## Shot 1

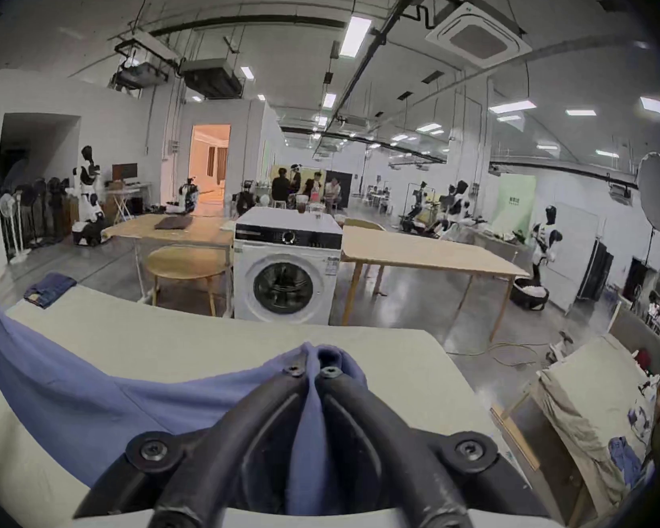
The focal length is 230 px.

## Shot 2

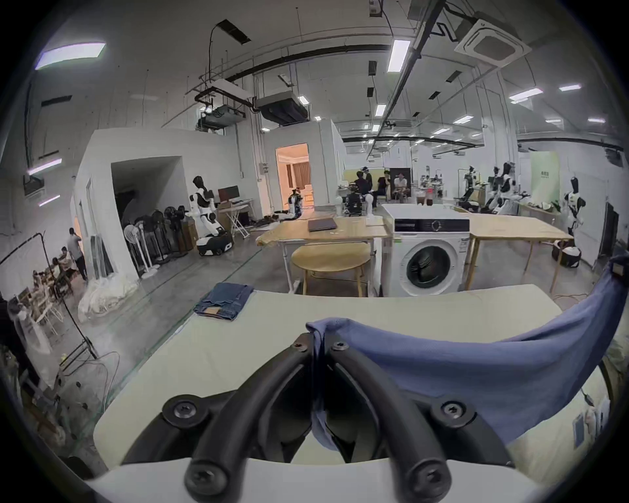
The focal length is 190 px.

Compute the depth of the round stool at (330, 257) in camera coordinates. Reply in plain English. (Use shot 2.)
The round stool at (330, 257) lies at roughly 1.64 m from the camera.

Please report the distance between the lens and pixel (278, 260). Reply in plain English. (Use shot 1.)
Pixel (278, 260) sits 1.19 m from the camera.

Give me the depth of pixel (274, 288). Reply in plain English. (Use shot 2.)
The range from the camera to pixel (274, 288) is 2.05 m.

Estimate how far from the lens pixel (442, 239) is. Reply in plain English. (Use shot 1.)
Measured from the camera, pixel (442, 239) is 3.75 m away.

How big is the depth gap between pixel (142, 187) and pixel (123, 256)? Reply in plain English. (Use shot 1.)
The depth of pixel (142, 187) exceeds that of pixel (123, 256) by 1.71 m.

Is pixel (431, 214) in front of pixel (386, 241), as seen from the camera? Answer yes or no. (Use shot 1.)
No.

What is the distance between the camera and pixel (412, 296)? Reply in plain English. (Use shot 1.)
The picture puts pixel (412, 296) at a depth of 2.55 m.

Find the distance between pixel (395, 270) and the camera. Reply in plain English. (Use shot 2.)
Pixel (395, 270) sits 1.22 m from the camera.

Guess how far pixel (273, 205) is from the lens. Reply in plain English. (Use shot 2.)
Pixel (273, 205) appears at a camera distance of 6.22 m.

